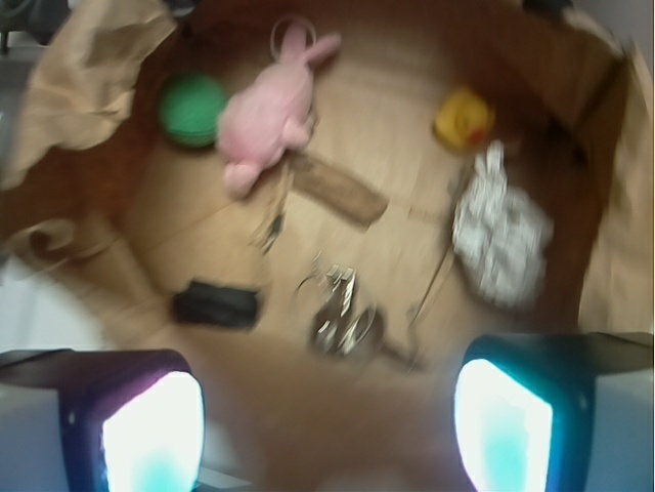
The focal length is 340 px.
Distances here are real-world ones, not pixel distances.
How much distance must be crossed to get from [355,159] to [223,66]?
0.341 ft

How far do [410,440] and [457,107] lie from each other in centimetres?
20.4

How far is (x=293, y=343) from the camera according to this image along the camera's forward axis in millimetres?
209

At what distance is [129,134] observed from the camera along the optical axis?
201 mm

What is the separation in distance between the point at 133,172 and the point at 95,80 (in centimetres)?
9.4

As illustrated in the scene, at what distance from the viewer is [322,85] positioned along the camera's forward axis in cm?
21.4

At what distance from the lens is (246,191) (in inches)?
7.67

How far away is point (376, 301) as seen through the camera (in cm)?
21.1

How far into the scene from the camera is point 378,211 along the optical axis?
20.4 cm

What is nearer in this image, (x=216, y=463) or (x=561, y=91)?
(x=561, y=91)

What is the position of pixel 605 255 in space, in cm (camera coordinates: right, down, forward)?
(10.7, 0.2, 11.4)

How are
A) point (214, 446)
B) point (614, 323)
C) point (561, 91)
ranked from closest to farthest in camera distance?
point (614, 323) < point (561, 91) < point (214, 446)

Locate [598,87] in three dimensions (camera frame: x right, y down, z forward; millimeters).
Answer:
(120, -68, 127)

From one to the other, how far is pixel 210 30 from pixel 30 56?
14.7 cm

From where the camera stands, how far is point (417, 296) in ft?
0.690

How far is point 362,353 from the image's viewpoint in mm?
208

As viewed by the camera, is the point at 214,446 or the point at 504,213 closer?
the point at 504,213

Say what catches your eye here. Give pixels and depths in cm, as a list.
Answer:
- wooden stick [338, 190]: 19.9 cm
- white paper [500, 240]: 16.6 cm
- brown paper bag [73, 73]: 11.7 cm
